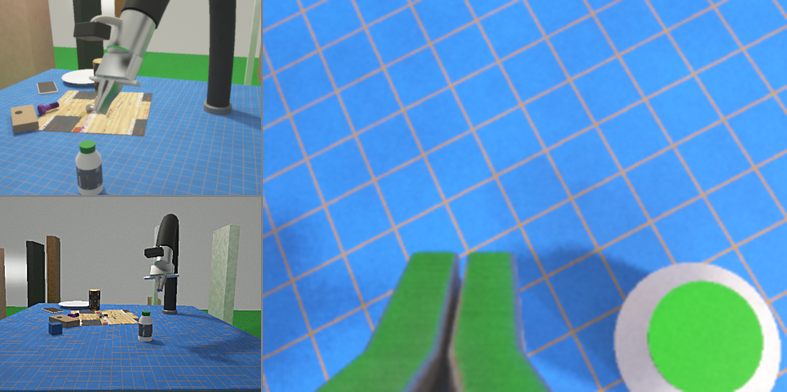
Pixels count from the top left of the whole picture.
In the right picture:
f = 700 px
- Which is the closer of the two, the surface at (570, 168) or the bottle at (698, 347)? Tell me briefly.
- The bottle at (698, 347) is in front.
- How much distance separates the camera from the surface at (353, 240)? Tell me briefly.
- It's about 317 mm away.
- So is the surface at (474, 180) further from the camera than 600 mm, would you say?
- nope
